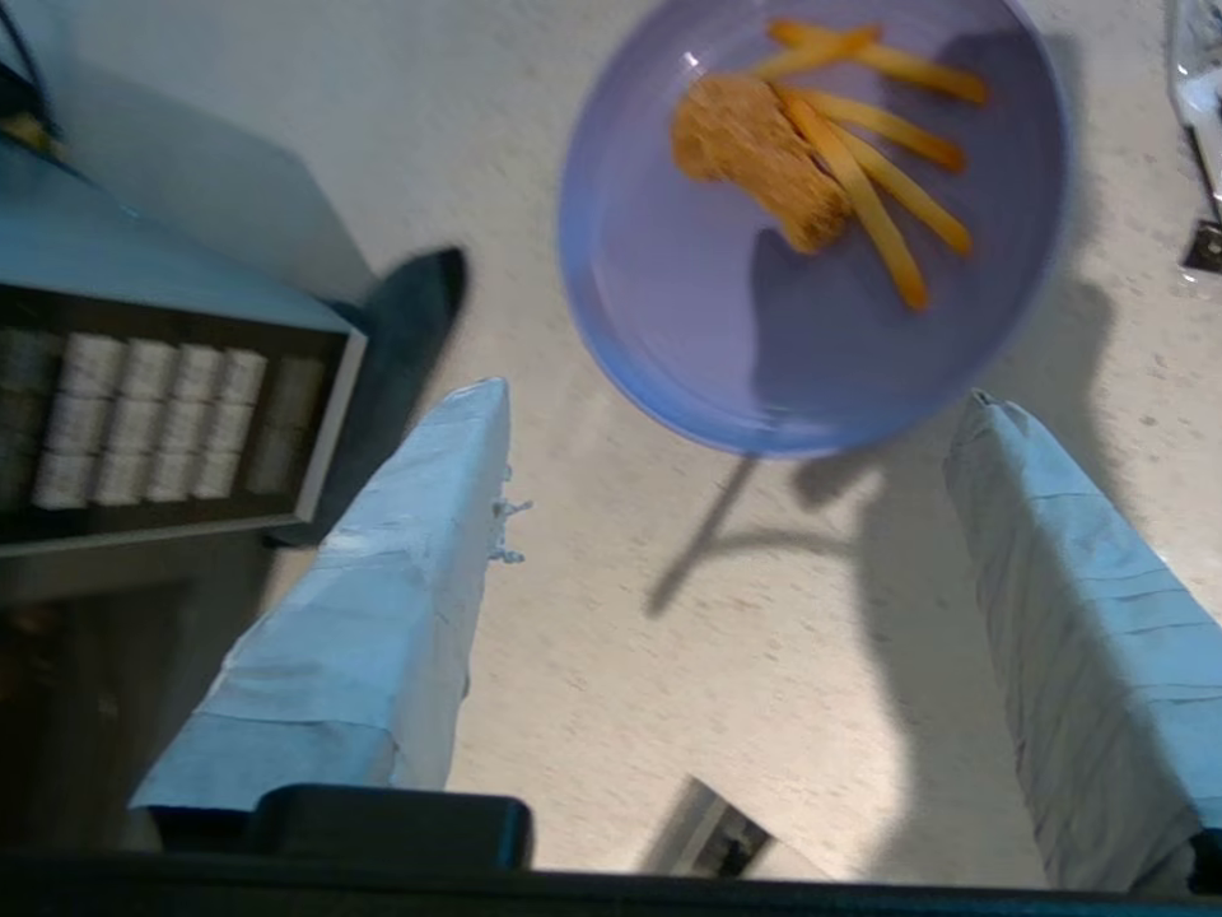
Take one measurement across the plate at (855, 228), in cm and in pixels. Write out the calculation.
True size ~ 19.1 cm
Edges: (559, 228), (1060, 228)
Size in the image = 1060 - 559 = 501 px
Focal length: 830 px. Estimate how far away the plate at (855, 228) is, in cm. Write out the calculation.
Depth = focal length * true size / size in the image = 830 * 19.1 / 501 = 31.6 cm
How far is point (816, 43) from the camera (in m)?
0.303
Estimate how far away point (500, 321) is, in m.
0.380
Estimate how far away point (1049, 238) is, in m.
0.279
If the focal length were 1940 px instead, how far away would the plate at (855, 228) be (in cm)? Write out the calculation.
Depth = focal length * true size / size in the image = 1940 * 19.1 / 501 = 74.0 cm
